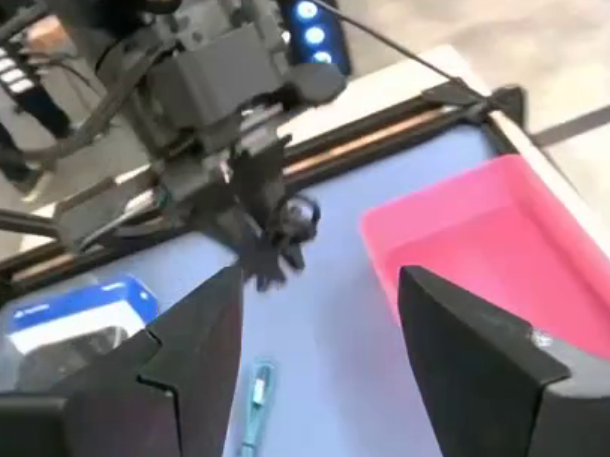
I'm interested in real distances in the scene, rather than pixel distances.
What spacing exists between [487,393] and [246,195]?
0.228 m

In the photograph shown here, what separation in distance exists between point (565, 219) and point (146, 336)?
48.5 centimetres

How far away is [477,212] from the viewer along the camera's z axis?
22.12 inches

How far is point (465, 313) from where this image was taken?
0.082 m

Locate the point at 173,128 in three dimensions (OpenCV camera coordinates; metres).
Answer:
(-0.070, -0.053, 0.252)

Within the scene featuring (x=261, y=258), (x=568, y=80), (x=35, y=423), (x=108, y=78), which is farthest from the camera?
(x=568, y=80)

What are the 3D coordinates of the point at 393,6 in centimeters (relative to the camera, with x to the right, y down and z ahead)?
(47.0, -118.4, 256.5)

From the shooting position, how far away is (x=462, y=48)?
215.9cm

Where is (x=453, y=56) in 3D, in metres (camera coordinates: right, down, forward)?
(0.231, -0.269, 0.758)

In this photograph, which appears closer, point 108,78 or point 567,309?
point 108,78

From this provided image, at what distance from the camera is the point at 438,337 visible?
88 mm

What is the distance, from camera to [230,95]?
229 mm

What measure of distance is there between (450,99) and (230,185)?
48.6cm

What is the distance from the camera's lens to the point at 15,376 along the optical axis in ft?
1.854

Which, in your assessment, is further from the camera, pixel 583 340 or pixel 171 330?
pixel 583 340

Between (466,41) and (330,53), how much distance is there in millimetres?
643

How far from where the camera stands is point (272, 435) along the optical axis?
48.5cm

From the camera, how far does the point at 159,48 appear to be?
9.30 inches

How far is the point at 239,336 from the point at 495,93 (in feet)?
2.041

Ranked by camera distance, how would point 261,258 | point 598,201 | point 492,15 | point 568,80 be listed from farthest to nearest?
point 492,15
point 568,80
point 598,201
point 261,258

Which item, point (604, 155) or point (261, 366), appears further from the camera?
point (604, 155)

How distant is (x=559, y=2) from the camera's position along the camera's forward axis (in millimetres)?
2151

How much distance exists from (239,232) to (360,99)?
0.520 meters
